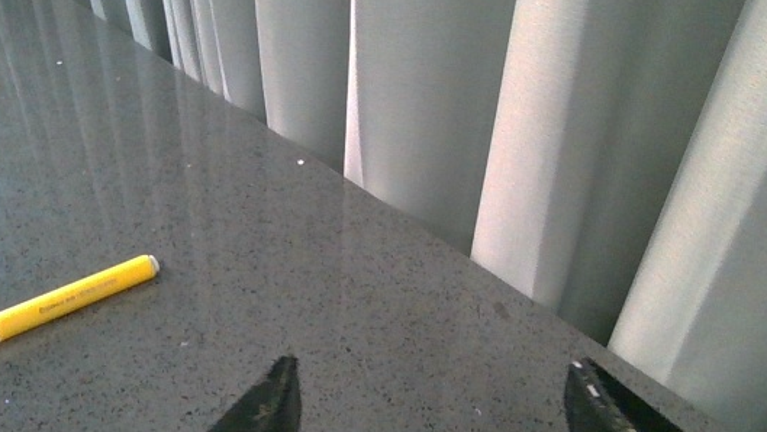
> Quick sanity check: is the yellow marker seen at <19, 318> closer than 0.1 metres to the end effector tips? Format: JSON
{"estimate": false}
